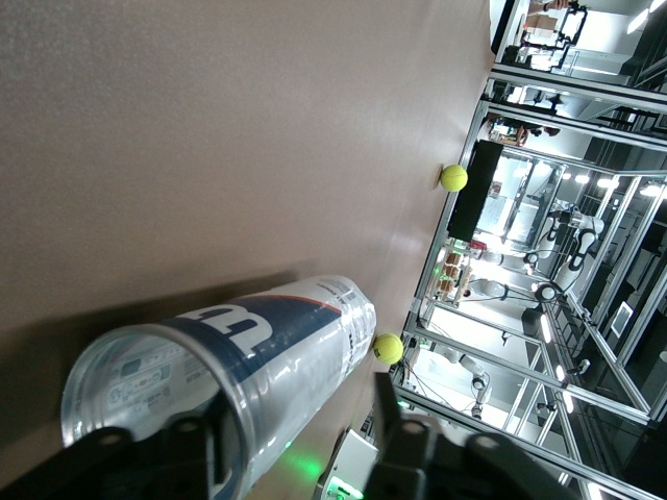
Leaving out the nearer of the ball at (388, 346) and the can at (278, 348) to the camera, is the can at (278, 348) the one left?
no

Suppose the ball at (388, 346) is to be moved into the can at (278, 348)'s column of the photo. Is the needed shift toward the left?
yes

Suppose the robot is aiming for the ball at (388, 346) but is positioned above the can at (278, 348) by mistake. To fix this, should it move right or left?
right

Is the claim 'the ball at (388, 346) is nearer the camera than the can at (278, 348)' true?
no

